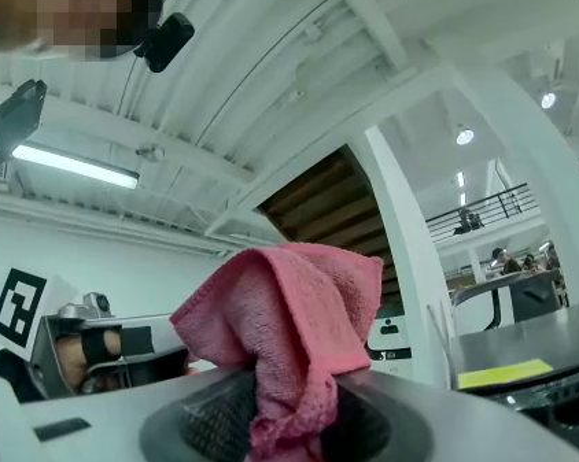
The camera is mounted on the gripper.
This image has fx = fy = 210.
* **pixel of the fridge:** Fridge not found.
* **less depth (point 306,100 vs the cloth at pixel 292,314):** cloth at pixel 292,314
